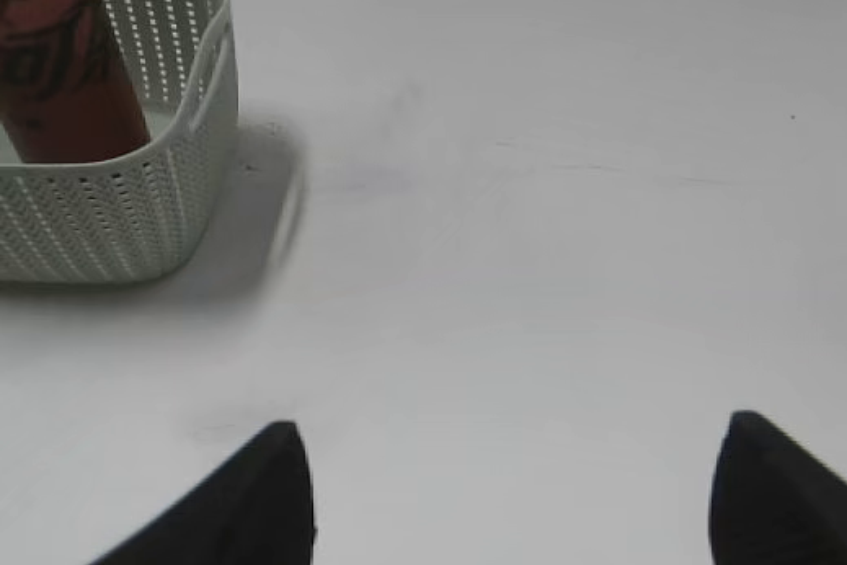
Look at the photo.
Prompt: Would the gripper have to move left or right to meet the cola at pixel (66, 69)?
Response: left

Prompt: I need to center on the basket at pixel (147, 201). Shift left or right?
Response: left

Prompt: How far does the camera sit from the cola at pixel (66, 69) in centimeters? Roughly is fine. Just the number.
Response: 32

Prompt: Forward distance along the gripper's pointing direction, fingertips to the basket at pixel (147, 201) in centimeters? Roughly is fine. Just the number.
Response: 22

